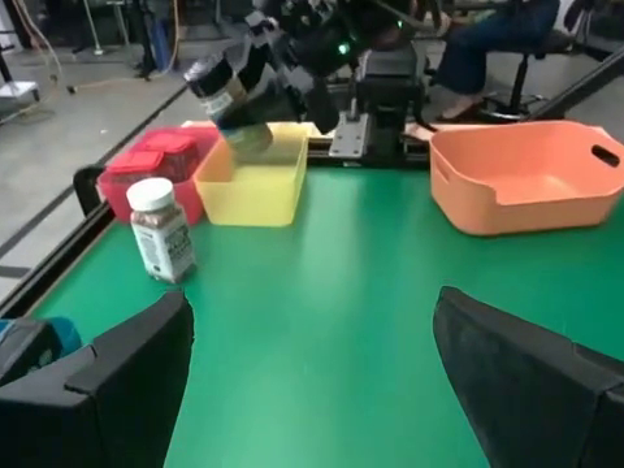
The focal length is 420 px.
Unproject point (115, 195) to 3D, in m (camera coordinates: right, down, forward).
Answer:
(-0.248, -0.048, 0.509)

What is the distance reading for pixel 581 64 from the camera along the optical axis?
3518 millimetres

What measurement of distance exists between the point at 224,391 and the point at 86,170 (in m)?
0.428

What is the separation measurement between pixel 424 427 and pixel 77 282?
38.7cm

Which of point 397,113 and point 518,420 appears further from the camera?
point 397,113

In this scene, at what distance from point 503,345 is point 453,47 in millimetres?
2577

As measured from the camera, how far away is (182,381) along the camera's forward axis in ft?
0.304

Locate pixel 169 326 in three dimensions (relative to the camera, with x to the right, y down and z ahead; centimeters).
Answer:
(-2.9, 1.9, 8.2)

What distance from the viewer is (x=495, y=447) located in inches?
3.32

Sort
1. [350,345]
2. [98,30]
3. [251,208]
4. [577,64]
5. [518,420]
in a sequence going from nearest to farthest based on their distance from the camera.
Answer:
1. [518,420]
2. [350,345]
3. [251,208]
4. [577,64]
5. [98,30]

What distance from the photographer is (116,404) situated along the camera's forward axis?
0.202 feet

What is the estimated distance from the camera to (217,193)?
506 mm

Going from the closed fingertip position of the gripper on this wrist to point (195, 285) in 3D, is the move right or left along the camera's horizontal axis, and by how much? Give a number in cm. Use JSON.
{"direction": "left", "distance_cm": 12.7}

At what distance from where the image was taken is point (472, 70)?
7.889 ft

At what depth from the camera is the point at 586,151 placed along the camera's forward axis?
0.556m

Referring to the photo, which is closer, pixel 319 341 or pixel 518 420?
pixel 518 420

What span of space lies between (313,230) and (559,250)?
0.896 ft

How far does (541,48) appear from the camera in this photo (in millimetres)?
2221

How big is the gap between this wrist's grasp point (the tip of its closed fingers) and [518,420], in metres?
0.050

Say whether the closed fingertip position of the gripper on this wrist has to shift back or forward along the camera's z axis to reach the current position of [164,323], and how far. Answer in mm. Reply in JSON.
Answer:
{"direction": "back", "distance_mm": 29}

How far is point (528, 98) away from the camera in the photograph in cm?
292.6

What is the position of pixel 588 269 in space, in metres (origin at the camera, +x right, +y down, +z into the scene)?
(0.284, 0.037, 0.458)

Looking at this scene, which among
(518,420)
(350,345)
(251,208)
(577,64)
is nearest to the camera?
(518,420)

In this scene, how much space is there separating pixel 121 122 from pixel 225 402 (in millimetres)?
3332

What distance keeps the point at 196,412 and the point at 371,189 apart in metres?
0.388

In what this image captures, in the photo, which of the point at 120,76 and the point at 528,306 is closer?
the point at 528,306

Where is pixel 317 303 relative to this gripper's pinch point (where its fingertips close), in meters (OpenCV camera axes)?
(0.005, 0.050, 0.315)
